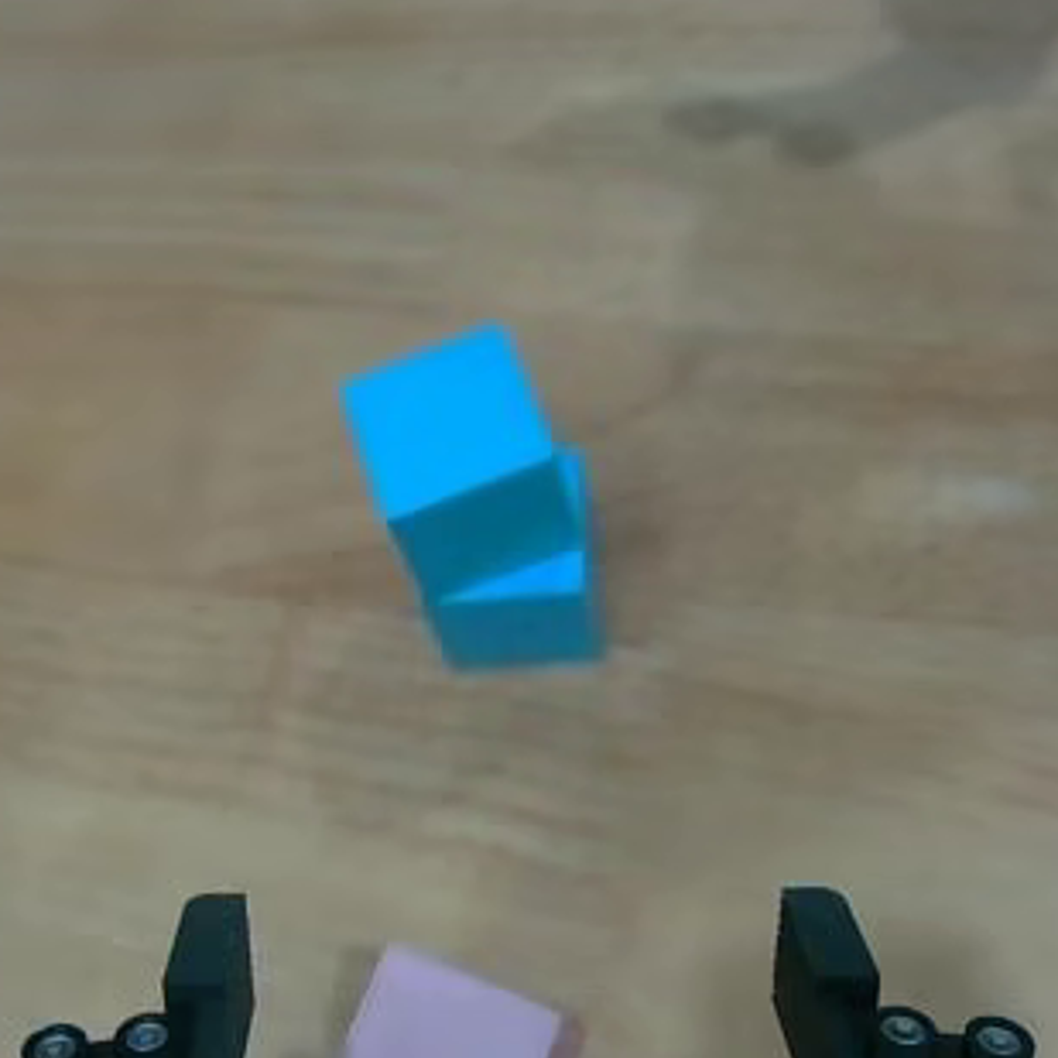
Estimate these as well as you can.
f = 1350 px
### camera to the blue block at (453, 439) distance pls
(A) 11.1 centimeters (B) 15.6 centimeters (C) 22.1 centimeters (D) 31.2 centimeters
(C) 22.1 centimeters

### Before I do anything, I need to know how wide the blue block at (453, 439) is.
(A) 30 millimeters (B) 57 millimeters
(A) 30 millimeters

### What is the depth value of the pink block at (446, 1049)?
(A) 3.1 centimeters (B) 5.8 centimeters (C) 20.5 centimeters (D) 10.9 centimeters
(C) 20.5 centimeters

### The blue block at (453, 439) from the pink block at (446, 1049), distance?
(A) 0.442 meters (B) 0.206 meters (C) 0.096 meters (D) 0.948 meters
(C) 0.096 meters

